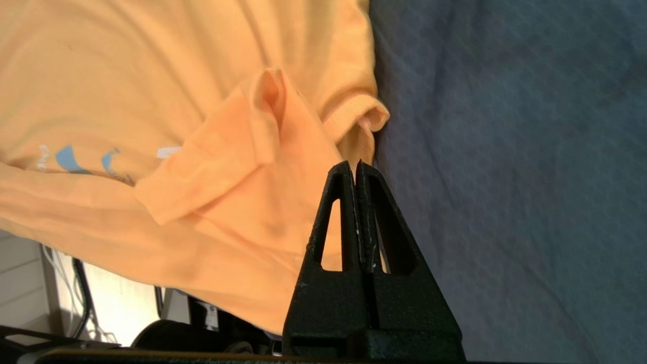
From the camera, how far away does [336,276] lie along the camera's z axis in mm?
85

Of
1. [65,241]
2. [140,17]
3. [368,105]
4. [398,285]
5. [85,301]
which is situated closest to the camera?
[398,285]

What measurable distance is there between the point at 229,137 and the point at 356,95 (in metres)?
0.083

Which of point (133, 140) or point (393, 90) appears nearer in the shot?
point (393, 90)

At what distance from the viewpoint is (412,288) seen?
8.1 centimetres

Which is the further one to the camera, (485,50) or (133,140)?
(133,140)

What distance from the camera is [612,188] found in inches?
7.23

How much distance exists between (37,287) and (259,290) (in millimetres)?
1589

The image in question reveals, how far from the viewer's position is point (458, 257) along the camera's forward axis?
0.222 m

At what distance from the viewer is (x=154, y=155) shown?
0.260 m

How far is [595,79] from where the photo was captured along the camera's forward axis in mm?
177

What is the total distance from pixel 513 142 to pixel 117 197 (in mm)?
309

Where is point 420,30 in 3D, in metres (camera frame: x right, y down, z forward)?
(0.057, -0.092, 0.197)

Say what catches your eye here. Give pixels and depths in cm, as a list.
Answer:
- yellow garment [126,76]: 26.0 cm

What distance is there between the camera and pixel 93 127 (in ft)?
0.944

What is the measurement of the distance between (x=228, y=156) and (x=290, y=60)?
0.236 ft

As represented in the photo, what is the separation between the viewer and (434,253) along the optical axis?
22.4cm

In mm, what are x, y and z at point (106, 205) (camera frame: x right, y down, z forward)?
(-194, 21, 284)
